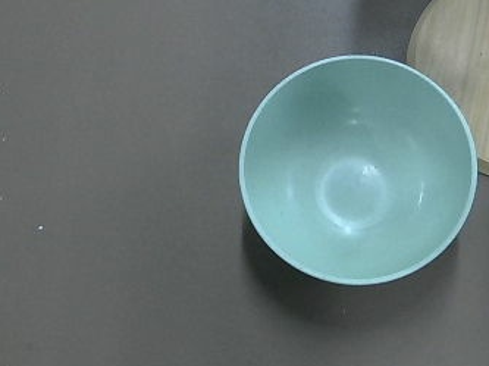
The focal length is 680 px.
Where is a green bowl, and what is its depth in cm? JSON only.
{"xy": [359, 162], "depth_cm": 43.1}
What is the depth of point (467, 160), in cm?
38.6
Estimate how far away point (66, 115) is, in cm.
45.8
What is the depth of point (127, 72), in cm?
46.4
